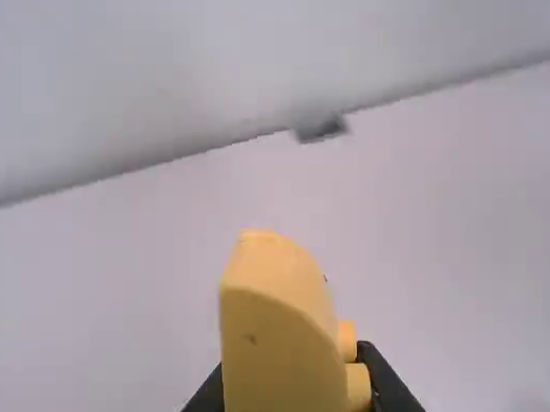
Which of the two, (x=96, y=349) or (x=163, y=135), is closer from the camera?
(x=96, y=349)

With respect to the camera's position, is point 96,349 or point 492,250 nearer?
point 96,349

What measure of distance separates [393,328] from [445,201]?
15.7 cm

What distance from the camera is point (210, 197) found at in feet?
1.420

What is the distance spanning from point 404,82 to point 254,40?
22.0cm

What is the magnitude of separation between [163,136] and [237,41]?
134 mm

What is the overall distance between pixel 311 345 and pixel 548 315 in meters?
0.380

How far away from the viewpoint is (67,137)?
1.395 feet

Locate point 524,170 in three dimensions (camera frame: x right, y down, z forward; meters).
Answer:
(0.283, -0.041, 0.448)

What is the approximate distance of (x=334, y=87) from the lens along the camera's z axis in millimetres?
493

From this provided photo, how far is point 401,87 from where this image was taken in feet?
1.741

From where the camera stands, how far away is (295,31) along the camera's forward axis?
421 mm

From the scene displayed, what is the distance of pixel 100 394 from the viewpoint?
0.319 metres

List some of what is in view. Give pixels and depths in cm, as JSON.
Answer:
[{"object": "block", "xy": [274, 329], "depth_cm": 6.2}]

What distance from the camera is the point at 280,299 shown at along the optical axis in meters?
0.062

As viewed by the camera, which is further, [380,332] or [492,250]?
[492,250]

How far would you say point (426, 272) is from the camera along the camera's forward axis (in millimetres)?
376

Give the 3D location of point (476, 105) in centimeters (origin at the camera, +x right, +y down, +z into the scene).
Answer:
(25.9, -13.0, 51.4)
